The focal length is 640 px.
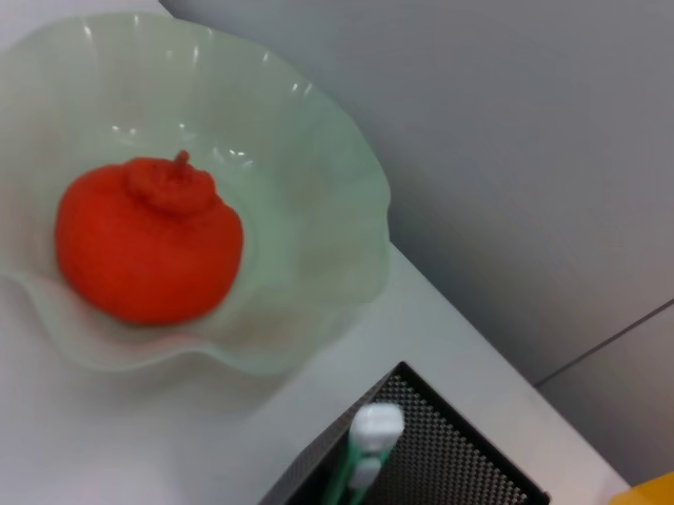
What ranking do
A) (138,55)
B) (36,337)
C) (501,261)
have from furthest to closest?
(501,261)
(138,55)
(36,337)

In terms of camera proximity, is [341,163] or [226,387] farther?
[341,163]

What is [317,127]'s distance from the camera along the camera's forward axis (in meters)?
0.383

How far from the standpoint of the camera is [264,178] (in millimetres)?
398

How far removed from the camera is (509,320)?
17.61 inches

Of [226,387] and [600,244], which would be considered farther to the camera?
[600,244]

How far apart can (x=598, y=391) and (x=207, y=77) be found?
32.8 centimetres

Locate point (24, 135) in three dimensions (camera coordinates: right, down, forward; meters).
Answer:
(-0.160, -0.060, 0.324)

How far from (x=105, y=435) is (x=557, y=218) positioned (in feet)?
0.882

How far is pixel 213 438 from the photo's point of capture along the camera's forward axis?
309 millimetres

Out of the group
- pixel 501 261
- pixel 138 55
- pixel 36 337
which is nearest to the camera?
pixel 36 337

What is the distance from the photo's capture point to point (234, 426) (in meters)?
0.316

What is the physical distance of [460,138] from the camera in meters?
0.380

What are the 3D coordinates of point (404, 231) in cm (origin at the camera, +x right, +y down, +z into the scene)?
(4.3, -1.6, 45.2)

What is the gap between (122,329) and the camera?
1.042 ft

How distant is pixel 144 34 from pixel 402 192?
0.187 m

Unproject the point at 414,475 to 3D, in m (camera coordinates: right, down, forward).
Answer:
(0.028, 0.087, 0.251)

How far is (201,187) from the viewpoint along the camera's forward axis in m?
0.297

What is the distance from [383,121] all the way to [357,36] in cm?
5.4

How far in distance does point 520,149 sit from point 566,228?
0.057 metres

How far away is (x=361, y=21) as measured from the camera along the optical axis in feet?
1.248

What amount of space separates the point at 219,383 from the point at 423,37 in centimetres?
21.9
